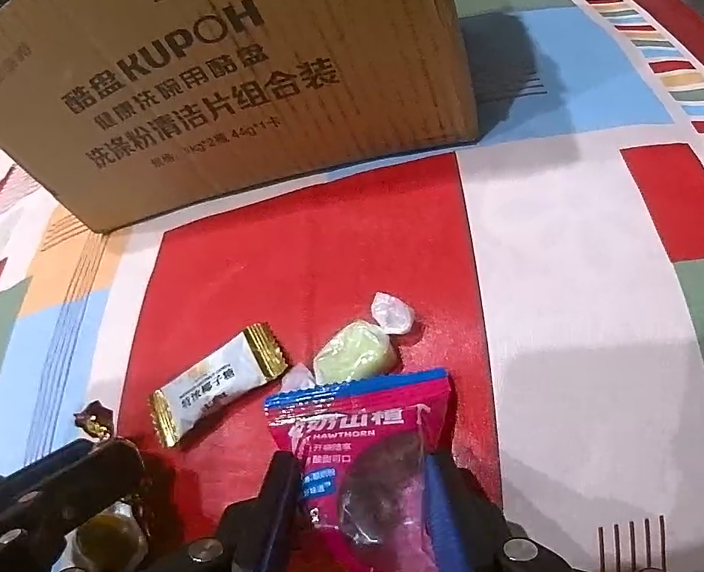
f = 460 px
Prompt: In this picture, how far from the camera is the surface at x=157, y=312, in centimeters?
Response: approximately 20.6 centimeters

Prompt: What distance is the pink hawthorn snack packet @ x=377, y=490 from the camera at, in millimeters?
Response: approximately 111 millimeters

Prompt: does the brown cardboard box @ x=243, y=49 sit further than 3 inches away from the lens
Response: yes

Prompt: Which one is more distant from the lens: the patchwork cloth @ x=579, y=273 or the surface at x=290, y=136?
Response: the surface at x=290, y=136

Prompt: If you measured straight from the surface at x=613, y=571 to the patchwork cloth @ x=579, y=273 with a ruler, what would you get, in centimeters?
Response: approximately 9.7 centimeters

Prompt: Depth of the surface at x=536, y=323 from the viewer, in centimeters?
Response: approximately 14.1 centimeters

